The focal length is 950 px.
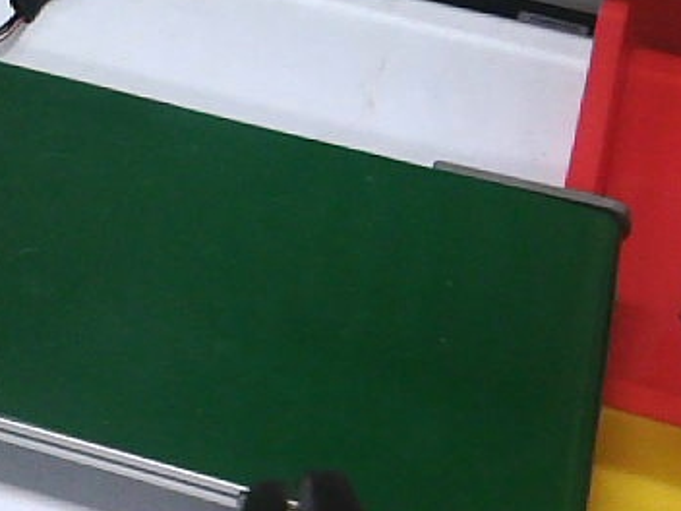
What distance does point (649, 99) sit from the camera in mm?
503

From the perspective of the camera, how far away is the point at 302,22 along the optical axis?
52.2 cm

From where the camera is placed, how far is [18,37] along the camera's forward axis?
19.78 inches

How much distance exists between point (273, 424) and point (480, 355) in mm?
78

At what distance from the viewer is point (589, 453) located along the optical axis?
32.1cm

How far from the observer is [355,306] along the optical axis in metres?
0.343

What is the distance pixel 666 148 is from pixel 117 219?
0.917ft

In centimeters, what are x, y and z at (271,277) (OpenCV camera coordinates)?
(-2.5, 0.8, 34.8)

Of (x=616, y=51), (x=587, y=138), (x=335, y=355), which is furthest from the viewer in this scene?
(x=616, y=51)

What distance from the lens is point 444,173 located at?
379 mm

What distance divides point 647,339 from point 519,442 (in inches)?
5.05

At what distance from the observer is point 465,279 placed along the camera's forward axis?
0.353m

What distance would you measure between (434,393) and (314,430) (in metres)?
0.044

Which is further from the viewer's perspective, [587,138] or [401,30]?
[401,30]

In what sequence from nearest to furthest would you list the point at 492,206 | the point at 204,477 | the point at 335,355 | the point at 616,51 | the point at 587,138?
the point at 204,477, the point at 335,355, the point at 492,206, the point at 587,138, the point at 616,51

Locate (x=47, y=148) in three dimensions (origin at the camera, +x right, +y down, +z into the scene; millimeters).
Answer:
(-115, -42, 372)

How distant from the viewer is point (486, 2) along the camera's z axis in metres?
0.536

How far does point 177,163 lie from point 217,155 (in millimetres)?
16

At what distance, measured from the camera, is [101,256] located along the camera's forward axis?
0.347 metres

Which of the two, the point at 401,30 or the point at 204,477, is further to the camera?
the point at 401,30

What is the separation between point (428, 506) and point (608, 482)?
0.112m

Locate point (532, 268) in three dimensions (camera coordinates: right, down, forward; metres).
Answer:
(0.071, 0.005, 0.358)

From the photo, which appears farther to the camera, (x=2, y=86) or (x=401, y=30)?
(x=401, y=30)
